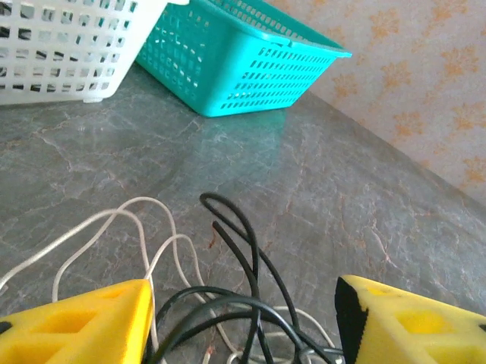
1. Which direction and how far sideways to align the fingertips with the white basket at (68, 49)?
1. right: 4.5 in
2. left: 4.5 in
2.
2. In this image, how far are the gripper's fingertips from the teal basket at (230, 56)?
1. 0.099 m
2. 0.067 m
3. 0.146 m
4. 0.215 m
4.
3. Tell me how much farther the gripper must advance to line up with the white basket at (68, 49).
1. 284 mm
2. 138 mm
2.
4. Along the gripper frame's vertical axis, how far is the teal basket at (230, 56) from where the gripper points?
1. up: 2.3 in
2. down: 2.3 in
1.
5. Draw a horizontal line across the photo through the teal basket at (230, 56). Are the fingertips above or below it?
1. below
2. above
1.
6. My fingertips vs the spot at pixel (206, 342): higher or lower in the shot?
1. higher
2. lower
1.
